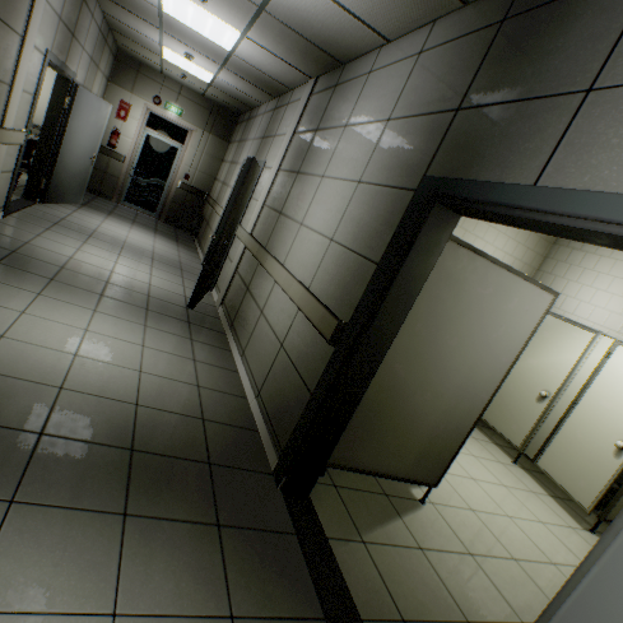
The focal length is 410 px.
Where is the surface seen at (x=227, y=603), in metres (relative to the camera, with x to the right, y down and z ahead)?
(-0.39, 1.33, 1.80)

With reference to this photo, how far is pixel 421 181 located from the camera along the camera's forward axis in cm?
245

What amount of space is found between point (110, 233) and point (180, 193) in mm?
4051

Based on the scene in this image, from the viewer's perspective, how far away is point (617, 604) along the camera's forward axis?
3.23ft

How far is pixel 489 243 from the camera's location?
699cm

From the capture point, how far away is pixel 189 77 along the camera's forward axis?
8.60 meters

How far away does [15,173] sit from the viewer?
5.17 meters

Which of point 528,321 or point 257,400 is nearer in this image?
point 528,321

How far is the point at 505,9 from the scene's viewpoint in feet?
7.67

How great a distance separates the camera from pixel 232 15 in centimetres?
446

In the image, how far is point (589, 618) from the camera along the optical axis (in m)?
1.02

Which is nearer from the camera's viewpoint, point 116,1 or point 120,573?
point 120,573

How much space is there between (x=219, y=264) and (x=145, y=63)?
6.19 metres

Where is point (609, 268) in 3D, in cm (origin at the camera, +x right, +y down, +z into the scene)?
(451, -65, 645)

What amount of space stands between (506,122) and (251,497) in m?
2.51

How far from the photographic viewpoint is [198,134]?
10417 millimetres

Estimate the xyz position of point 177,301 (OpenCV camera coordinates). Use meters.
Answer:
(-1.80, -0.13, 5.37)

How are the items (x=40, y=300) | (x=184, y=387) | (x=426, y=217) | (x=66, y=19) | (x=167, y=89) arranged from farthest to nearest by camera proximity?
1. (x=167, y=89)
2. (x=66, y=19)
3. (x=40, y=300)
4. (x=184, y=387)
5. (x=426, y=217)

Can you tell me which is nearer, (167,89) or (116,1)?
(116,1)

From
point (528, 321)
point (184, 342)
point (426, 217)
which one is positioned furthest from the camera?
point (184, 342)

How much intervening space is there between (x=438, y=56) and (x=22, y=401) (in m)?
3.44

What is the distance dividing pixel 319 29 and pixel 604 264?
5503mm

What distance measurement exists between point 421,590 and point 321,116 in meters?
4.41
